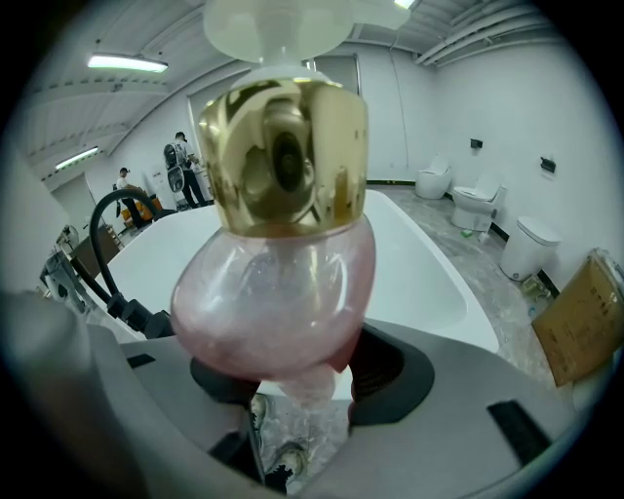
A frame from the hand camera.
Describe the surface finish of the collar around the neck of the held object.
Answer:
Shiny, mirror-like gold
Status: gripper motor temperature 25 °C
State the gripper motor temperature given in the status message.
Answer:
The gripper motor temperature is 25 °C.
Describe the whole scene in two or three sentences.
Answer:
A grey gripper holds a pinkish translucent bottle with a shiny gold collar in front of a large white bathtub. Three white toilets stand along the wall on the right near a piece of cardboard, and two people are in the background on the left. The room has white walls and a pale ceiling with strip lights.
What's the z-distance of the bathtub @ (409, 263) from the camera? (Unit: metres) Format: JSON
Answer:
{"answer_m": 0.27}
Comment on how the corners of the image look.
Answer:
The corners are black because the wide-angle fisheye view is circular.
